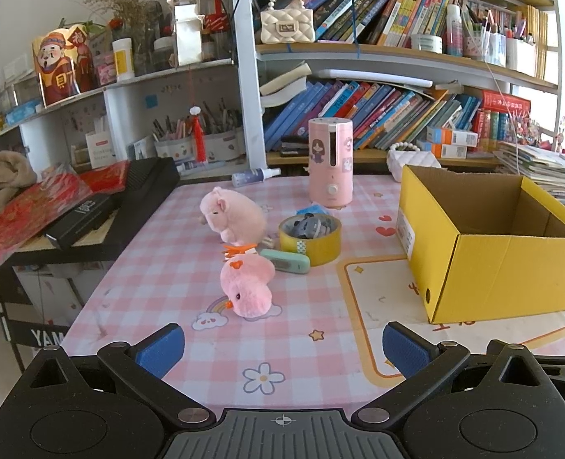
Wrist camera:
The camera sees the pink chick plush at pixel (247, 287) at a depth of 33 cm.
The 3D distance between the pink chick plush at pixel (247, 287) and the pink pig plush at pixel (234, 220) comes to 13 cm.
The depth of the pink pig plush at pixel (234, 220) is 44 cm.
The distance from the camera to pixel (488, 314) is 30 cm.
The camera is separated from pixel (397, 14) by 63 cm.
